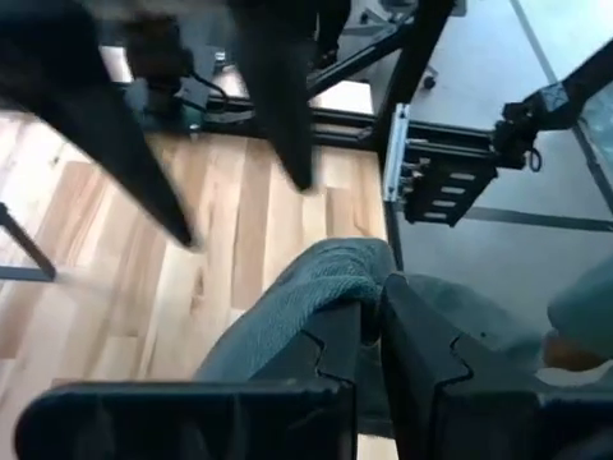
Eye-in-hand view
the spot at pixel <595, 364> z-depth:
3 feet
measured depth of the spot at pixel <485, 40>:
9 feet
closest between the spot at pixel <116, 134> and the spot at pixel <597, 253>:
The spot at pixel <116, 134>
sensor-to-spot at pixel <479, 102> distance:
7 feet
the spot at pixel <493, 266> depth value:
5 feet
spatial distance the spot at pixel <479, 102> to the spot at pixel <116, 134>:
8 feet
